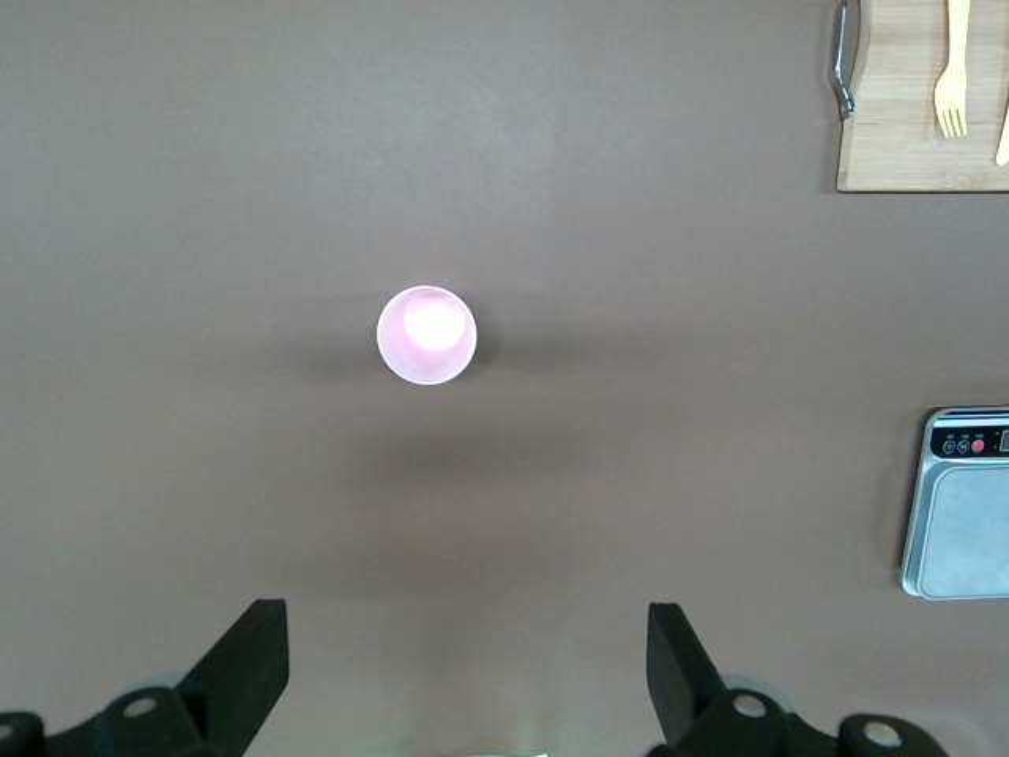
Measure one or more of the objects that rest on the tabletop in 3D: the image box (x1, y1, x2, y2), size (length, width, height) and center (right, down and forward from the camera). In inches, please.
pink cup: [377, 285, 476, 385], [3.0, 2.9, 2.3], [-2.5, -1.5, 20.5] in

